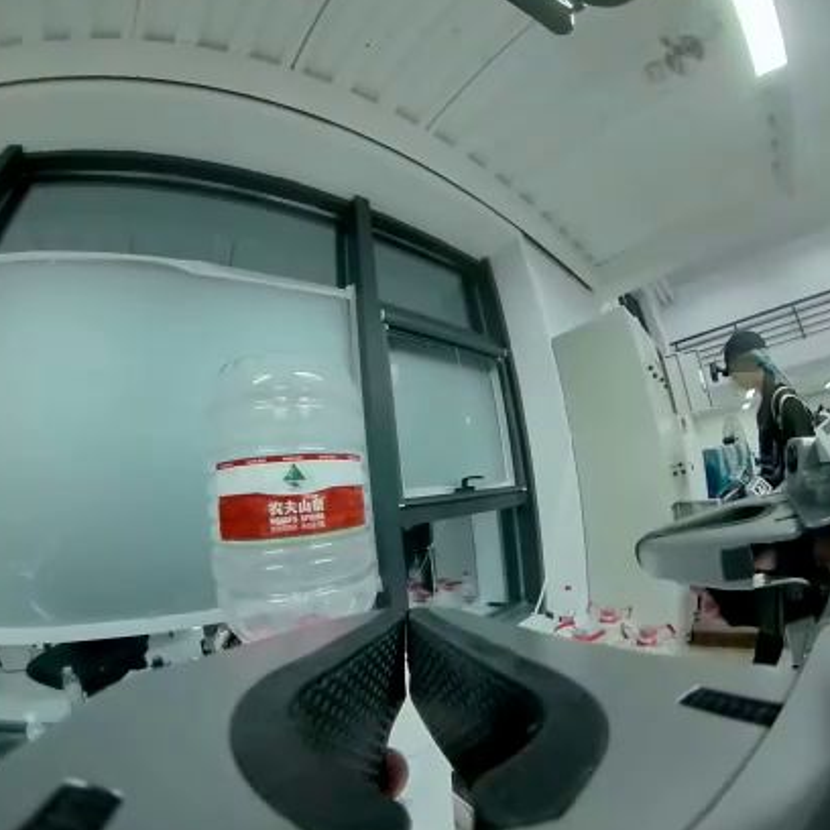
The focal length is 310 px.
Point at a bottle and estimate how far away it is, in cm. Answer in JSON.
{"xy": [289, 499], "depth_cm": 34.7}
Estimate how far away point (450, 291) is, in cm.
173.8
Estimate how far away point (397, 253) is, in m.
1.53
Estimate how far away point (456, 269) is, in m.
1.79
